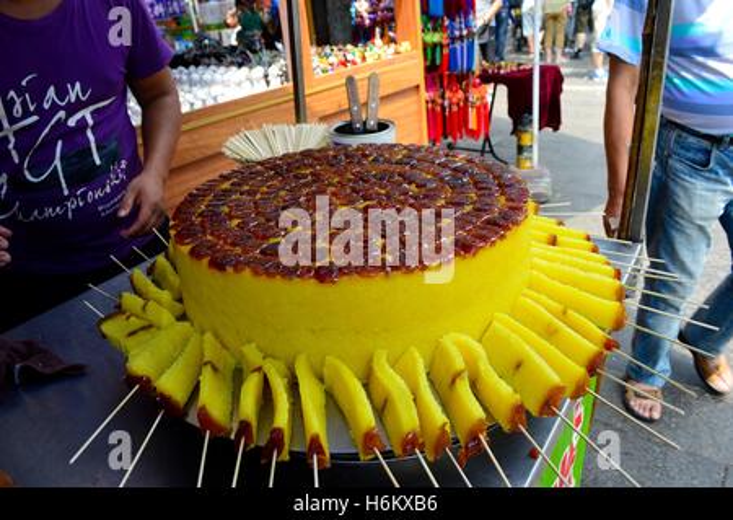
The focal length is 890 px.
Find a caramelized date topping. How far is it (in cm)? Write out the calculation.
Position in the image: (347, 185)
Edges: (171, 224), (526, 191)
Apparent size = √((526 - 171)² + (224 - 191)²) = 357 px
Physical size ≈ 53.0 cm
Depth = focal length · physical size / apparent size = 890 · 53.0 / 357 = 132.1 cm
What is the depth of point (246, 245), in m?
1.21
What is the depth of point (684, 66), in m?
1.71
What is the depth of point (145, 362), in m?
1.16
